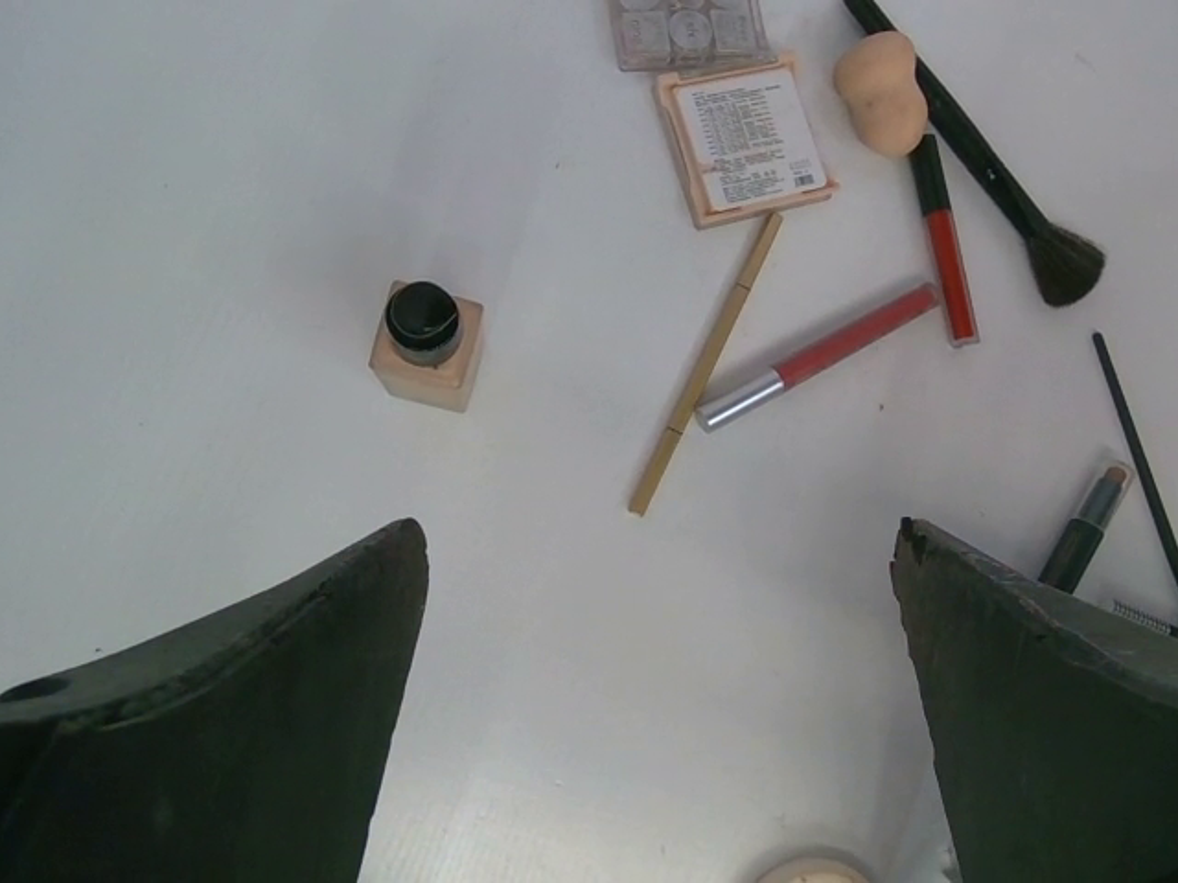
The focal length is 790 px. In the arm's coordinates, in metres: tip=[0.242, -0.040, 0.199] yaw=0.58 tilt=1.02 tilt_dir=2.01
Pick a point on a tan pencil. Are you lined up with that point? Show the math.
Tan pencil: pixel (735, 302)
Spot straight below the gripper: (557, 541)
Error right in the picture ≈ 0.078 m
Error up in the picture ≈ 0.108 m
Picture right, in the arm's axes = (cos(yaw), sin(yaw)) = (cos(0.58), sin(0.58)) = (0.836, 0.548)
Picture up, in the arm's axes = (-sin(yaw), cos(yaw)) = (-0.548, 0.836)
Move = error right * picture right + error up * picture up = 0.078 * (0.836, 0.548) + 0.108 * (-0.548, 0.836) = (0.006, 0.133) m
New position = tip + move = (0.242, -0.040) + (0.006, 0.133) = (0.248, 0.093) m
Length of the move = sqrt(0.006^2 + 0.133^2) = 0.133 m
Lined up (within 0.02 m)? 0.133 >= 0.02, so no
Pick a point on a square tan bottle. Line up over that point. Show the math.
Square tan bottle: pixel (426, 350)
Spot straight below the gripper: (557, 541)
Error right in the picture ≈ -0.050 m
Error up in the picture ≈ 0.059 m
Picture right, in the arm's axes = (cos(yaw), sin(yaw)) = (cos(0.58), sin(0.58)) = (0.836, 0.548)
Picture up, in the arm's axes = (-sin(yaw), cos(yaw)) = (-0.548, 0.836)
Move = error right * picture right + error up * picture up = -0.050 * (0.836, 0.548) + 0.059 * (-0.548, 0.836) = (-0.074, 0.022) m
New position = tip + move = (0.242, -0.040) + (-0.074, 0.022) = (0.168, -0.018) m
Length of the move = sqrt((-0.074)^2 + 0.022^2) = 0.077 m
Lined up already (within 0.02 m)? 0.077 >= 0.02, so no
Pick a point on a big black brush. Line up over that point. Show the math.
Big black brush: pixel (1066, 258)
Spot straight below the gripper: (557, 541)
Error right in the picture ≈ 0.244 m
Error up in the picture ≈ 0.138 m
Picture right, in the arm's axes = (cos(yaw), sin(yaw)) = (cos(0.58), sin(0.58)) = (0.836, 0.548)
Picture up, in the arm's axes = (-sin(yaw), cos(yaw)) = (-0.548, 0.836)
Move = error right * picture right + error up * picture up = 0.244 * (0.836, 0.548) + 0.138 * (-0.548, 0.836) = (0.128, 0.249) m
New position = tip + move = (0.242, -0.040) + (0.128, 0.249) = (0.370, 0.209) m
Length of the move = sqrt(0.128^2 + 0.249^2) = 0.280 m
Lined up already (within 0.02 m)? 0.280 >= 0.02, so no
